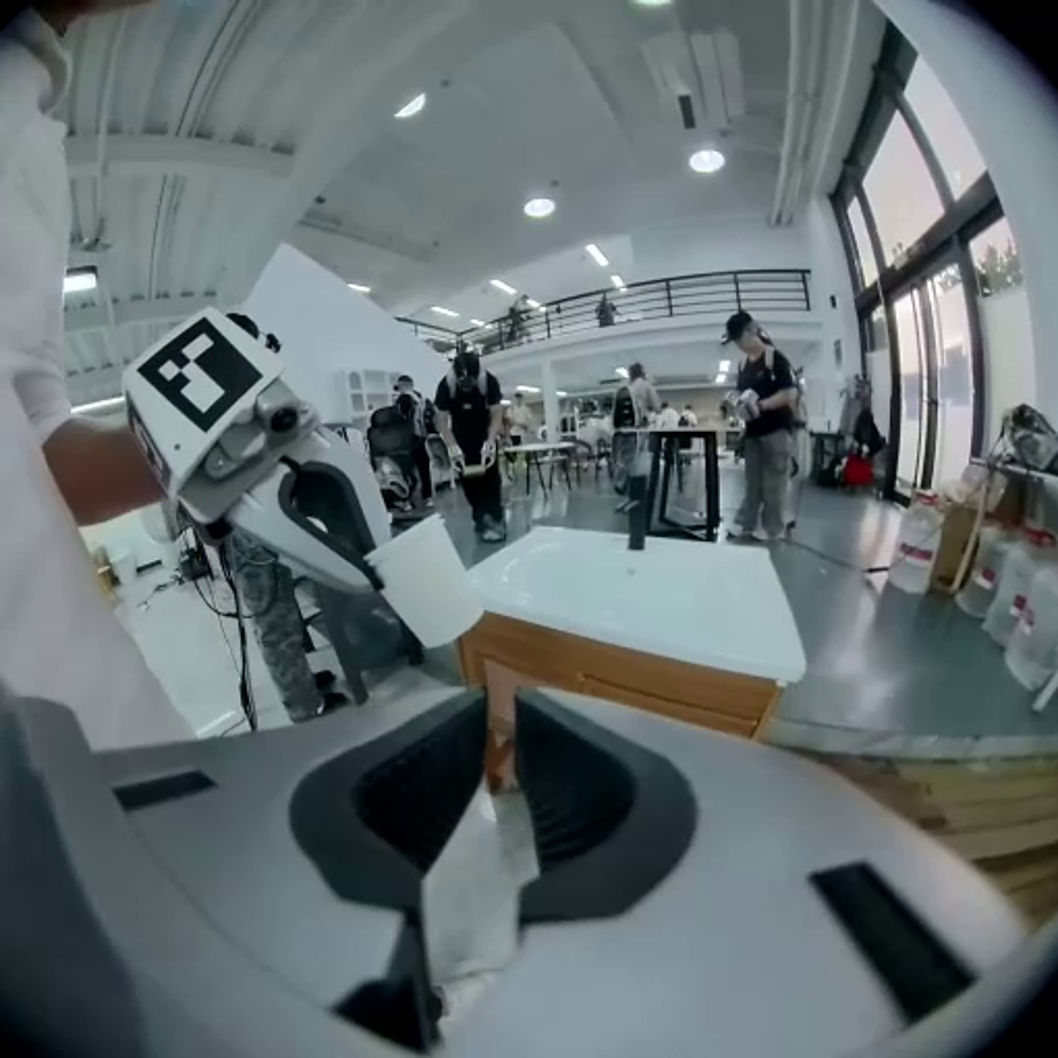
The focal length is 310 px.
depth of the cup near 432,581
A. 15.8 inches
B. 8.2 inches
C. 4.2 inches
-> B
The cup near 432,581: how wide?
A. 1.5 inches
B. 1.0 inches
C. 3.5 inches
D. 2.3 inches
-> D
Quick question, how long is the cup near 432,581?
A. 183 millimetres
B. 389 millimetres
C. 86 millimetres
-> C
